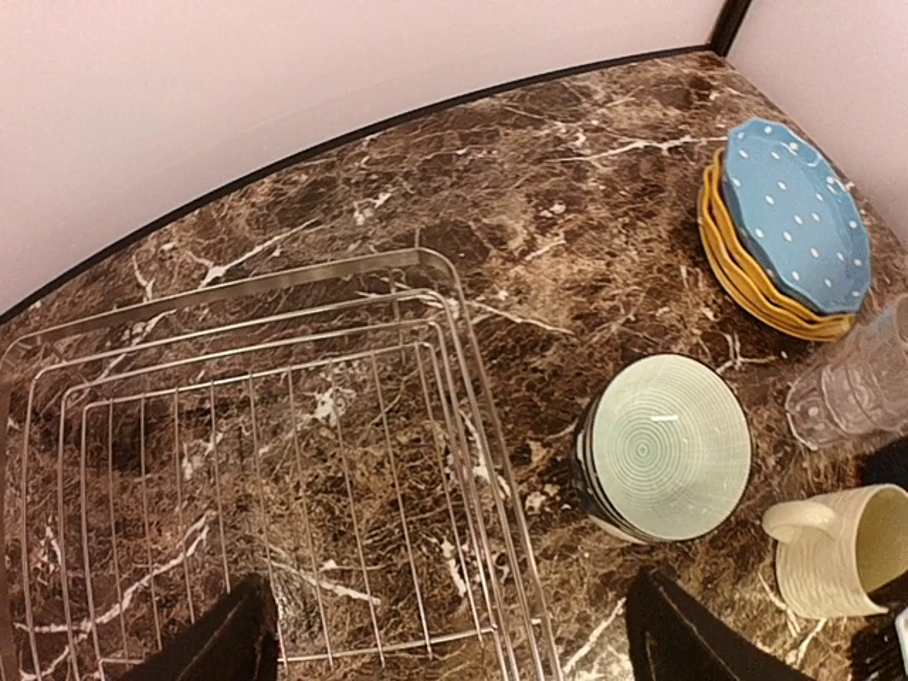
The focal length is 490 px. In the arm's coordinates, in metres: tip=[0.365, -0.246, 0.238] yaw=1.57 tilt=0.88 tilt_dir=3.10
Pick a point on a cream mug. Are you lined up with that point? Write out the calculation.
Cream mug: pixel (843, 539)
Where the gripper would land if lowered vertically: (438, 578)
Offset right in the picture ≈ 0.261 m
Offset up in the picture ≈ -0.012 m (as if seen from straight overhead; perspective puts the point's pixel above the landing spot)
Picture right, in the arm's axes = (cos(yaw), sin(yaw)) = (cos(1.57), sin(1.57)) = (0.001, 1.000)
Picture up, in the arm's axes = (-sin(yaw), cos(yaw)) = (-1.000, 0.001)
Move = offset right × picture right + offset up × picture up = 0.261 × (0.001, 1.000) + (-0.012) × (-1.000, 0.001) = (0.012, 0.261) m
New position = tip + move = (0.365, -0.246) + (0.012, 0.261) = (0.377, 0.015) m
Length of the move = √(0.012² + 0.261²) = 0.261 m
Lined up (within 0.02 m)? 0.261 ≥ 0.02, so no
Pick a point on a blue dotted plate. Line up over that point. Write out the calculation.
Blue dotted plate: pixel (799, 223)
Where the gripper would land if lowered vertically: (438, 578)
Offset right in the picture ≈ 0.324 m
Offset up in the picture ≈ 0.252 m
Picture right, in the arm's axes = (cos(yaw), sin(yaw)) = (cos(1.57), sin(1.57)) = (0.001, 1.000)
Picture up, in the arm's axes = (-sin(yaw), cos(yaw)) = (-1.000, 0.001)
Move = offset right × picture right + offset up × picture up = 0.324 × (0.001, 1.000) + 0.252 × (-1.000, 0.001) = (-0.252, 0.324) m
New position = tip + move = (0.365, -0.246) + (-0.252, 0.324) = (0.113, 0.078) m
Length of the move = √((-0.252)² + 0.324²) = 0.410 m
Already lined up (within 0.02 m)? 0.410 ≥ 0.02, so no
